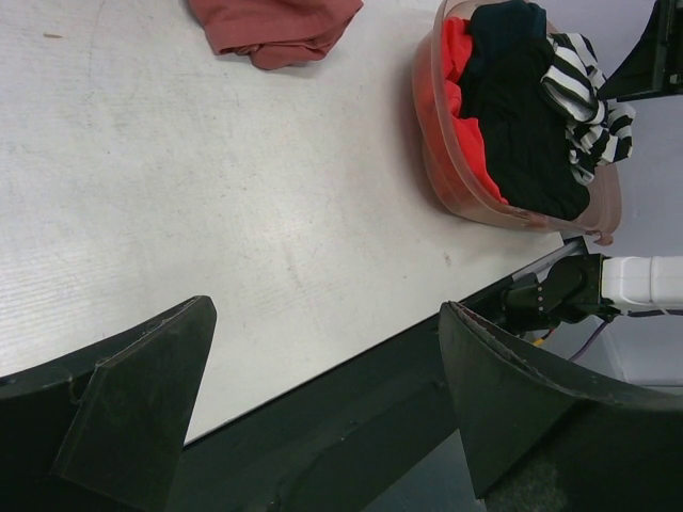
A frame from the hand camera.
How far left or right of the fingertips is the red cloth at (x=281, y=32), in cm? left: 5.9
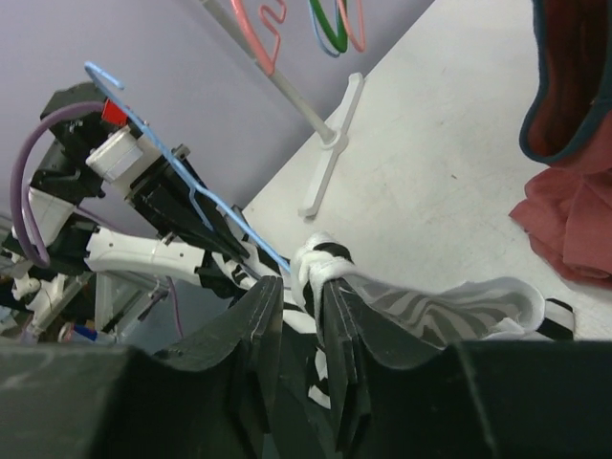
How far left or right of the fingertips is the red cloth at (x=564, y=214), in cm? right: 29.6
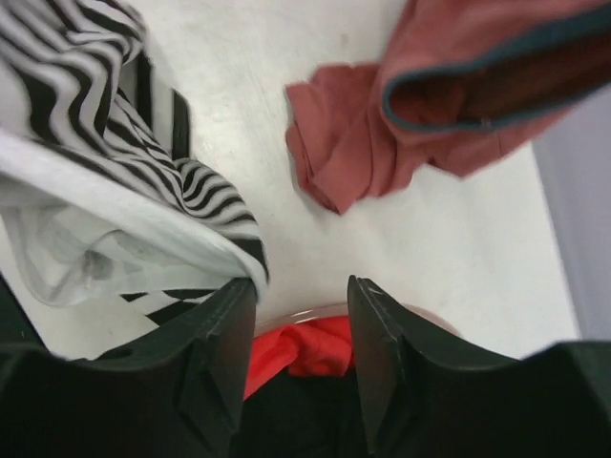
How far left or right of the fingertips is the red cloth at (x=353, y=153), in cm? right: 5.7
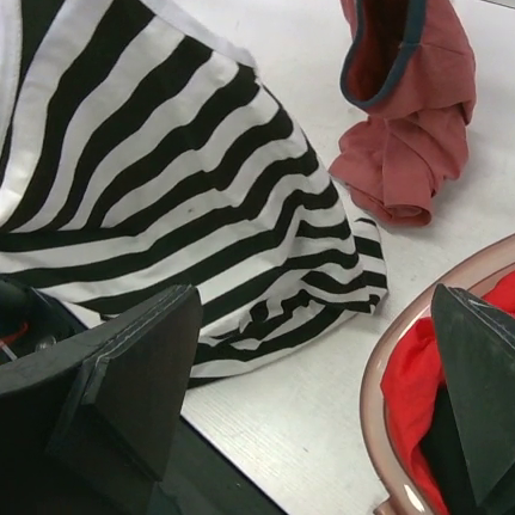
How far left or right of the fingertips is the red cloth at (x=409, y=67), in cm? right: 8.7
